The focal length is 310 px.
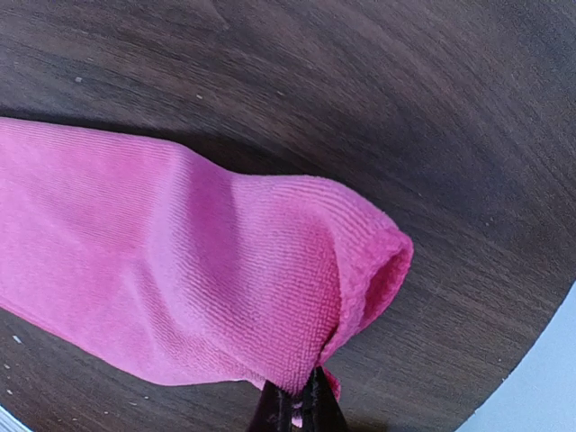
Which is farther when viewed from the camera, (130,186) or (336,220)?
(130,186)

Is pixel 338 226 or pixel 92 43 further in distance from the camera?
pixel 92 43

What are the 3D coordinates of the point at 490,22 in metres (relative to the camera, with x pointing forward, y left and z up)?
(0.123, -0.112, 0.109)

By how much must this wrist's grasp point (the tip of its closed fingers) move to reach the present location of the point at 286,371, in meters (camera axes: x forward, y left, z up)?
(-0.010, 0.003, 0.008)

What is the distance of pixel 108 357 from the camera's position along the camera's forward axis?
0.16 meters

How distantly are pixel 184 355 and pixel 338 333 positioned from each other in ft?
0.30

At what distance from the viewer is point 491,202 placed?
5.74 inches

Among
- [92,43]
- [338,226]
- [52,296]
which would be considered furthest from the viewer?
[52,296]

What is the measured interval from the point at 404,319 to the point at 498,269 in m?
0.07

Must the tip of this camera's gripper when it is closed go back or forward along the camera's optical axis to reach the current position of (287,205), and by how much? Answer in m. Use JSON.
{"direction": "forward", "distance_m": 0.024}

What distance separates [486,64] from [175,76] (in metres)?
0.16

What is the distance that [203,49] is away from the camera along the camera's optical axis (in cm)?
13.0

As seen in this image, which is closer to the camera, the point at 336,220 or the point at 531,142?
the point at 336,220

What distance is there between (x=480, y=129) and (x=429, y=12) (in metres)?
0.07

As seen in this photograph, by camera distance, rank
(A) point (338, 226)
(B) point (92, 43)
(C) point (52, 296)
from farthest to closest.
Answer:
1. (C) point (52, 296)
2. (B) point (92, 43)
3. (A) point (338, 226)

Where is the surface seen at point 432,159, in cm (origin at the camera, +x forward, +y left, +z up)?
(14.1, -7.0, 2.7)

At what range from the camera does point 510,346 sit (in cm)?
16.9

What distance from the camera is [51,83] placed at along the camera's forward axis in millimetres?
131

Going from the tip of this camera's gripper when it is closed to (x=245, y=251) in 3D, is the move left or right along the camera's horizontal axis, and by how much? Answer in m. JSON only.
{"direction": "left", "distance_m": 0.020}

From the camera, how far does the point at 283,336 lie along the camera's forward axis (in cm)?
8.8

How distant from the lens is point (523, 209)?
5.77 inches

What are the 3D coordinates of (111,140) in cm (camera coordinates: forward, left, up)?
(13.5, 9.3, 3.8)

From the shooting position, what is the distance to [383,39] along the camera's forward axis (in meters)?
0.13

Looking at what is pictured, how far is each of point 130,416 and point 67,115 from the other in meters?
0.23

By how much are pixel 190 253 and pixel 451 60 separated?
15.5 centimetres

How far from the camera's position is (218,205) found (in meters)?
0.13

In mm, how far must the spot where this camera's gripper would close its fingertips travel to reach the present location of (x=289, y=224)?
55
